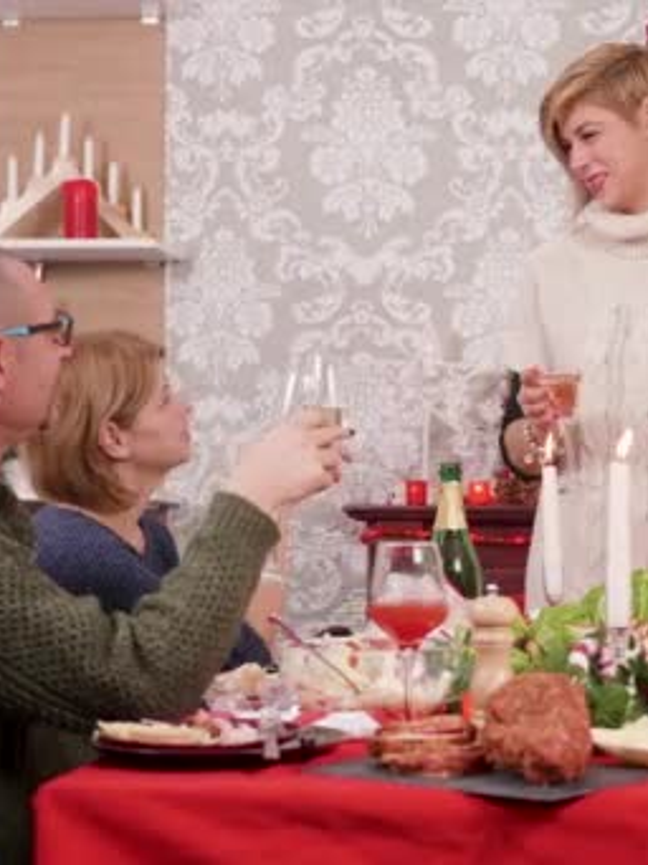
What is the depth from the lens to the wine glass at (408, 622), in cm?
198.4
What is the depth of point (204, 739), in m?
1.759
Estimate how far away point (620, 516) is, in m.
2.086
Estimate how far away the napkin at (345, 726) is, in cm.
195.5
